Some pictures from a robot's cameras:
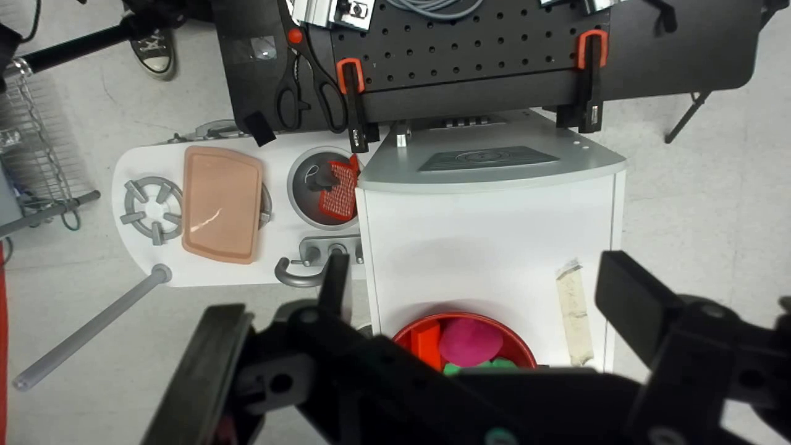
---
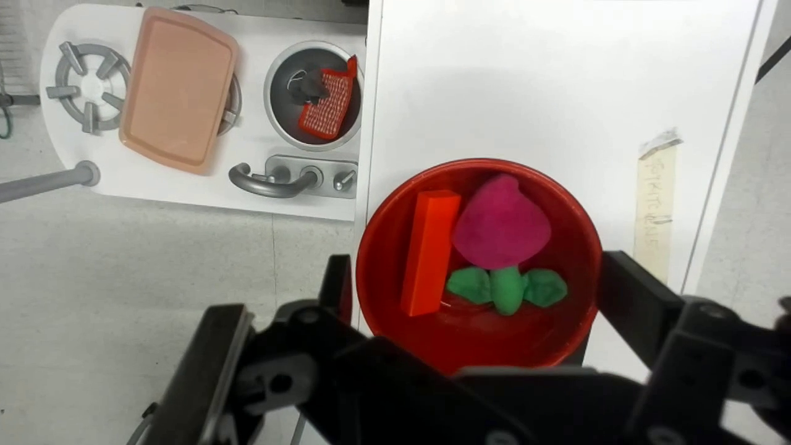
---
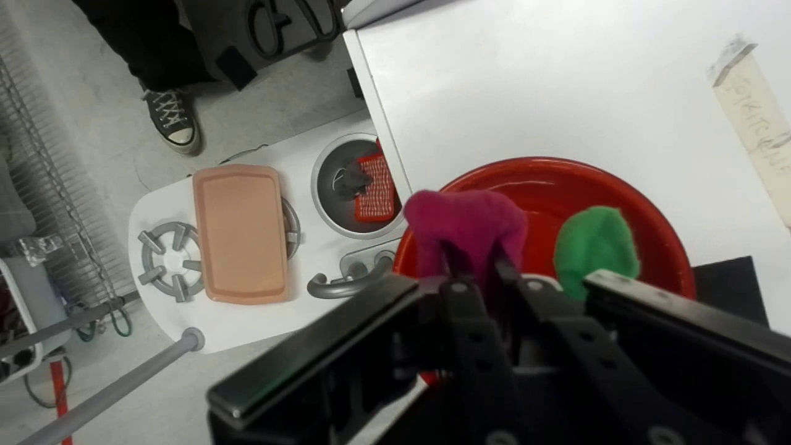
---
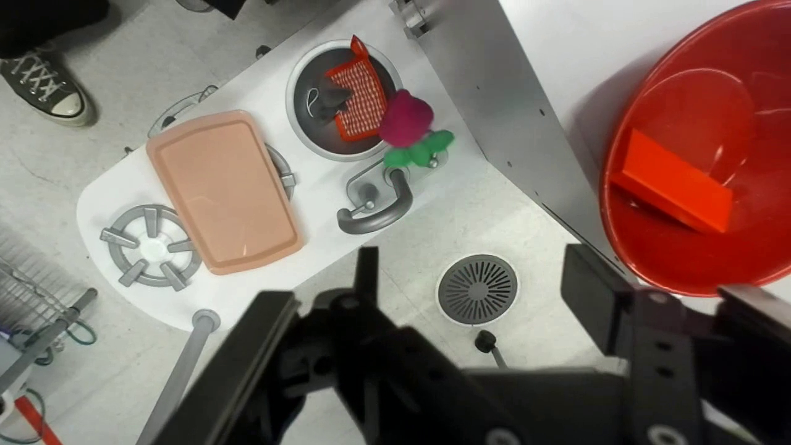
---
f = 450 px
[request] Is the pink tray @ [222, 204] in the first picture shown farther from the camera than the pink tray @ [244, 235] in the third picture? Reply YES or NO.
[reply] YES
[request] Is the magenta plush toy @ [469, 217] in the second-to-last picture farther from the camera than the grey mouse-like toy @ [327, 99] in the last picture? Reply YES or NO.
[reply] NO
